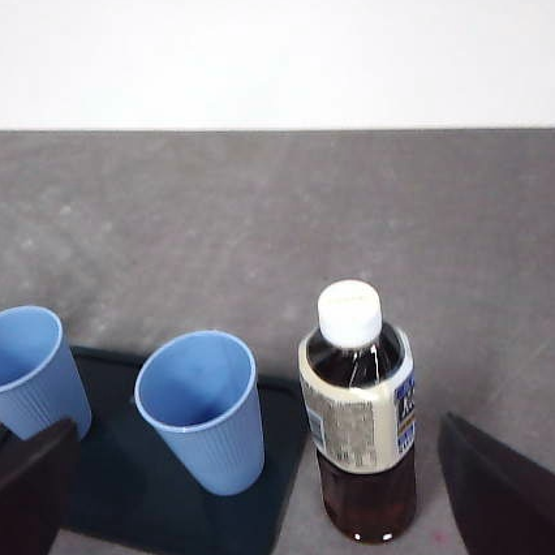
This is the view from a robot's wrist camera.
With the least rotation, the arm should get the tray seen at (x=136, y=498) off the edge of the image. Should the camera yaw right or left?
(a) right
(b) left
-> (a)
Within the frame, could more equal-width items be lined up side by side to the right of the tray seen at (x=136, y=498) than to its left?
(a) yes
(b) no
-> (a)
